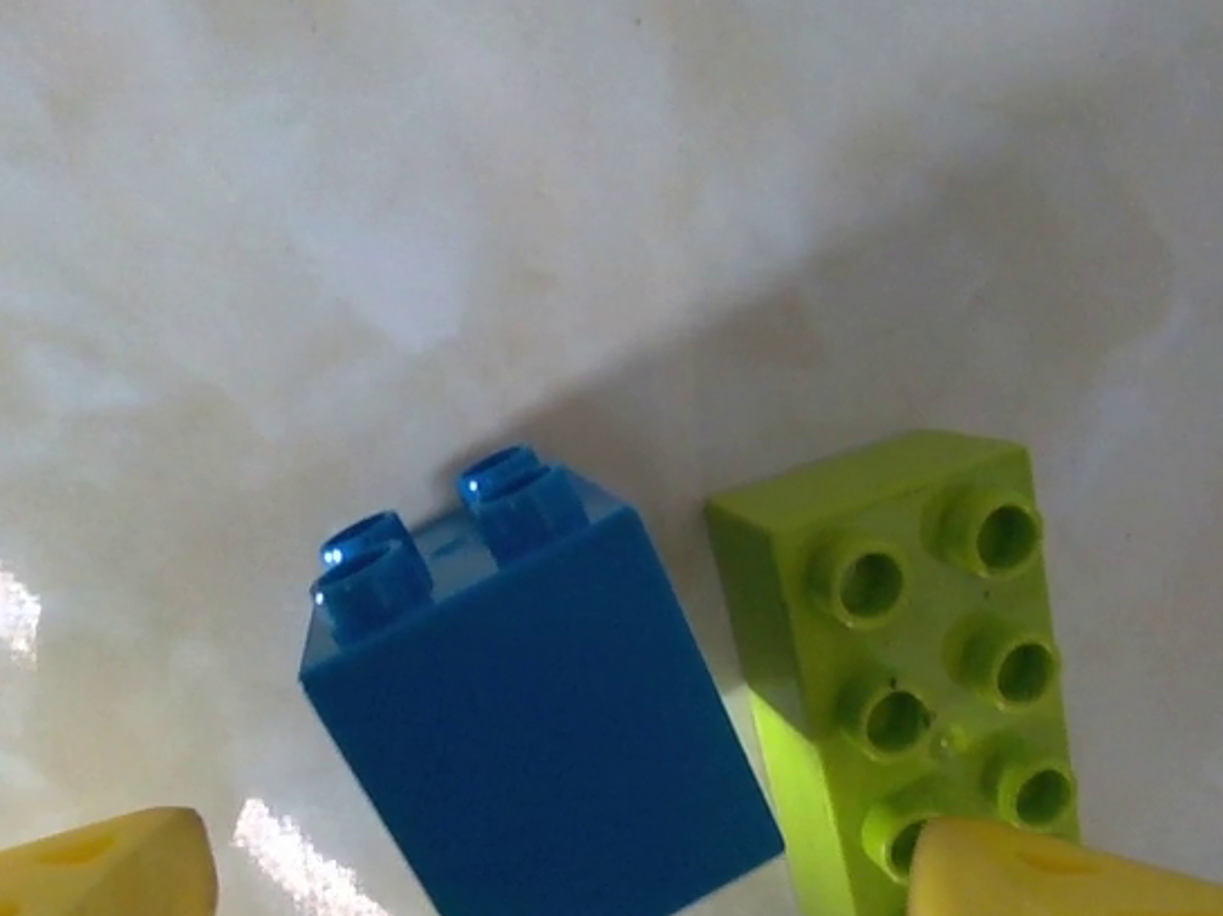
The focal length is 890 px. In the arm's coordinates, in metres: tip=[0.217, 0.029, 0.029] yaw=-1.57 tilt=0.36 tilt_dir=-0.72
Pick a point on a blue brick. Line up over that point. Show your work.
Blue brick: at (525, 764)
Spot straight below the gripper: (561, 857)
Offset right in the image ≈ -0.006 m
Offset up in the image ≈ 0.015 m
Image right, in the arm's axes = (cos(yaw), sin(yaw)) = (cos(-1.57), sin(-1.57)) = (0.001, -1.000)
Image up, in the arm's axes = (-sin(yaw), cos(yaw)) = (1.000, 0.001)
Move = offset right × image right + offset up × image up = -0.006 × (0.001, -1.000) + 0.015 × (1.000, 0.001) = (0.015, 0.006) m
New position = tip + move = (0.217, 0.029) + (0.015, 0.006) = (0.232, 0.035) m
Length of the move = √(0.015² + 0.006²) = 0.016 m
Lined up before moving (within 0.02 m)? 0.016 < 0.02, so yes
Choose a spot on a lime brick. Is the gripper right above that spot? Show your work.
Lime brick: at (906, 686)
Spot straight below the gripper: (561, 857)
Offset right in the image ≈ 0.038 m
Offset up in the image ≈ 0.017 m
Image right, in the arm's axes = (cos(yaw), sin(yaw)) = (cos(-1.57), sin(-1.57)) = (0.001, -1.000)
Image up, in the arm's axes = (-sin(yaw), cos(yaw)) = (1.000, 0.001)
Move = offset right × image right + offset up × image up = 0.038 × (0.001, -1.000) + 0.017 × (1.000, 0.001) = (0.017, -0.038) m
New position = tip + move = (0.217, 0.029) + (0.017, -0.038) = (0.234, -0.009) m
Length of the move = √(0.017² + (-0.038)²) = 0.042 m
Lined up (within 0.02 m)? 0.042 ≥ 0.02, so no
